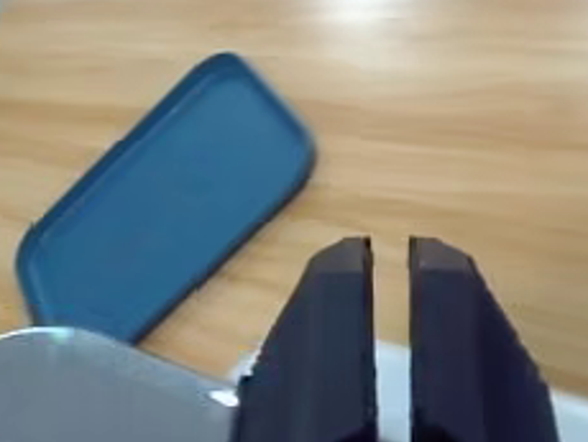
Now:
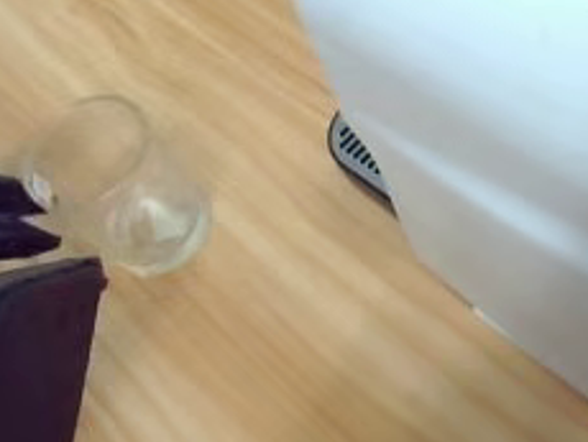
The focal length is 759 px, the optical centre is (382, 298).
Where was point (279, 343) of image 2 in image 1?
out of view
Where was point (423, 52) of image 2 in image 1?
out of view
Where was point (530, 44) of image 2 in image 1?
out of view
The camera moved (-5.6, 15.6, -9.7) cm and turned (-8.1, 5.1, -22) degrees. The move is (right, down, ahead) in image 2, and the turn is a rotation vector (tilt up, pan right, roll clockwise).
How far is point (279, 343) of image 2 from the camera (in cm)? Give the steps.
In image 1: out of view, so can't triangulate
Depth ≈ 42.1 cm
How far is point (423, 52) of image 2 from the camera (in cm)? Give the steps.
In image 1: out of view, so can't triangulate
Depth ≈ 23.6 cm
